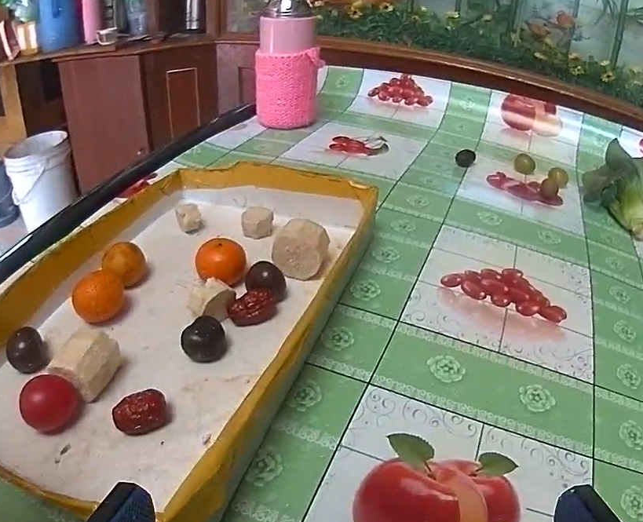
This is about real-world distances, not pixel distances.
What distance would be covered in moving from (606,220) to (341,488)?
425 millimetres

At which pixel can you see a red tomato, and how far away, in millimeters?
[49, 403], 211 millimeters

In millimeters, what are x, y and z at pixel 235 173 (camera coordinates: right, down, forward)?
(-73, -76, 404)

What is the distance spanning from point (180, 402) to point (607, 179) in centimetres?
46.0

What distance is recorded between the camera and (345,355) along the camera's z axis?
279 millimetres

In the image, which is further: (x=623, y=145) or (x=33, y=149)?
(x=33, y=149)

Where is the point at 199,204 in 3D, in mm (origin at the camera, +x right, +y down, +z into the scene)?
(-109, -53, 426)

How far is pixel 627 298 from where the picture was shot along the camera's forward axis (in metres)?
0.34

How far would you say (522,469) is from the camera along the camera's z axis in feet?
0.70

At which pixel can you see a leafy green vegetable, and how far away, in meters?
[630, 192], 0.441 meters

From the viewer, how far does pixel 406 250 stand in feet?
1.23

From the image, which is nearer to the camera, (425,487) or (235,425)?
(235,425)

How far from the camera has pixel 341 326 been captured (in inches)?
11.86

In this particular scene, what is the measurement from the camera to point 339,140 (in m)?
0.57

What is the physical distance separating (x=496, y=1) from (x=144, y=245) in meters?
1.28

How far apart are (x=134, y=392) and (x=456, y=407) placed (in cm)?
18.0

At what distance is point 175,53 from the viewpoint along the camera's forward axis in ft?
4.68

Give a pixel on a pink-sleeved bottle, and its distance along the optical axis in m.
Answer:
(286,60), 0.544 m

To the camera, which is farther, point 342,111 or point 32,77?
point 32,77

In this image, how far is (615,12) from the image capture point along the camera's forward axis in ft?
3.52
